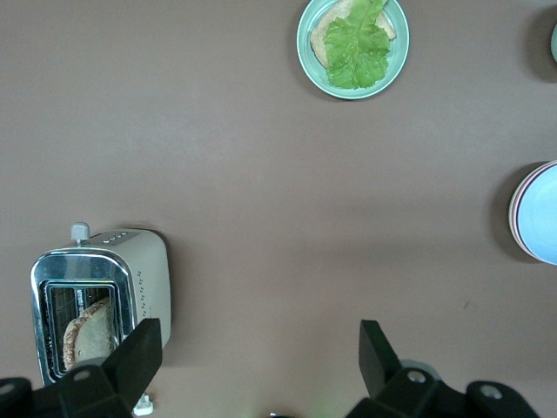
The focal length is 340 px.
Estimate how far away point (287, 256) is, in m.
0.67
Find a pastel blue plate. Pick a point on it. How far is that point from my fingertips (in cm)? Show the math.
Where the fingertips would meet: pixel (260, 340), depth ≈ 16.4 cm
Pastel blue plate: pixel (536, 212), depth ≈ 62.1 cm
Forward = object depth − fingertip depth = 62.1 − 16.4 = 45.7 cm
Right of the fingertips ≈ 48.5 cm
Down from the fingertips ≈ -6.2 cm
Straight-line distance = √(forward² + right² + down²) = √(45.7² + 48.5² + (-6.2)²) = 66.9 cm
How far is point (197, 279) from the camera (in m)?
0.68
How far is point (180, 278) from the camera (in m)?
0.68
